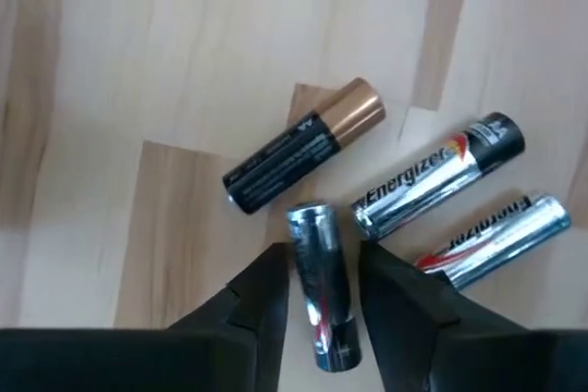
> I want to know the distance between the gripper fingertips and the single silvery battery.
Approximately 2.0 cm.
